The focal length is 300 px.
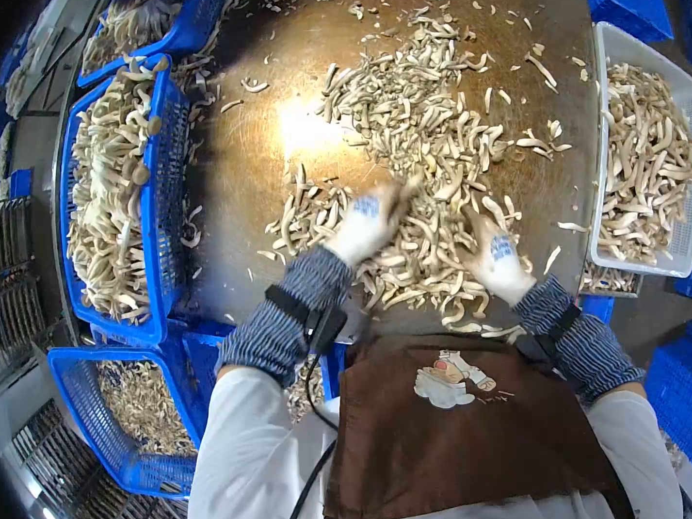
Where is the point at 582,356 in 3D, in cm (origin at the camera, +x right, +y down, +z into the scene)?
(31.5, 13.4, 29.2)

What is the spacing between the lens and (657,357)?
99.0 centimetres

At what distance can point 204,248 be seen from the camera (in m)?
0.630

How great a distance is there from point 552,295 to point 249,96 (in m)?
0.672

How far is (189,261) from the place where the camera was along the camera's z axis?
0.640 meters

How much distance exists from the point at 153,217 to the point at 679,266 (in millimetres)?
1205

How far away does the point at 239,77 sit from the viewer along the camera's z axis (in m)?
0.532

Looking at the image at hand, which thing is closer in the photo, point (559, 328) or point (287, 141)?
point (559, 328)

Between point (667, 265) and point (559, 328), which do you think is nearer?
point (559, 328)

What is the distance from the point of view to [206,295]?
654 mm

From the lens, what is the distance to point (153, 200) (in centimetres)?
47.0

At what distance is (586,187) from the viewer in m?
0.438

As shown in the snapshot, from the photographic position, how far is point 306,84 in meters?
0.511

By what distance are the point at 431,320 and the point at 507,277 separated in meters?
0.200

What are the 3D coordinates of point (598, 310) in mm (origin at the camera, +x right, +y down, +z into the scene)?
(1165, 238, 1000)

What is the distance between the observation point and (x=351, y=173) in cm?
53.0

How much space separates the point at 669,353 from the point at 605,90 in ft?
6.183

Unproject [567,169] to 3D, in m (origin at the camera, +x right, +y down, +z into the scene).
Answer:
(0.424, -0.186, 0.444)

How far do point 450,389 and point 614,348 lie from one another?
24.8 centimetres

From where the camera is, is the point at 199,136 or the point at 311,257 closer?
the point at 311,257

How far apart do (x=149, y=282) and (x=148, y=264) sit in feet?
0.110
